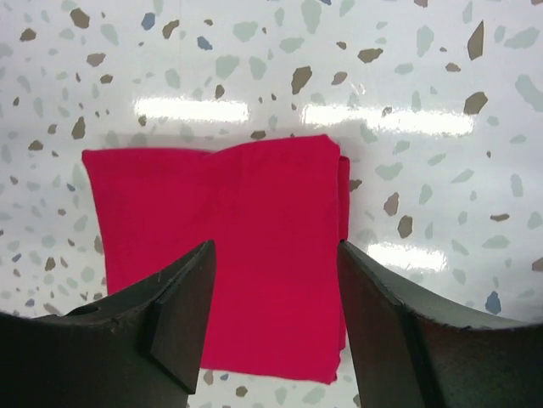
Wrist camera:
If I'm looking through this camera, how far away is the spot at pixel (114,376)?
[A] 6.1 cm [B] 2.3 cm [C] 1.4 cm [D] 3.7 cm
A

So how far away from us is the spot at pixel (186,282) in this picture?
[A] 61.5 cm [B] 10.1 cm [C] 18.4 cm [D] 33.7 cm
B

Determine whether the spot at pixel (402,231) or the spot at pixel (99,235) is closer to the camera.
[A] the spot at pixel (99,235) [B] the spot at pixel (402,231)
B

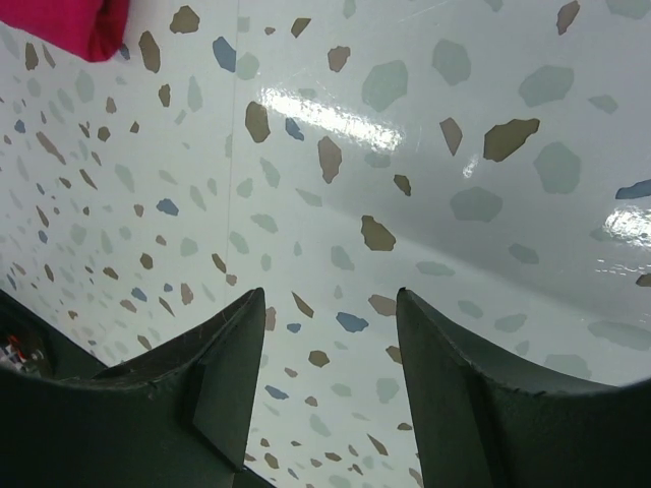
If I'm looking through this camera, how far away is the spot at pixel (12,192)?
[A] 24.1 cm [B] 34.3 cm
B

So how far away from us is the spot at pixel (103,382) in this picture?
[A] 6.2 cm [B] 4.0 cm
A

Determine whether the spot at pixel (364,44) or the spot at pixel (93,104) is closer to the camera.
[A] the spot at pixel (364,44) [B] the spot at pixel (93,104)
A

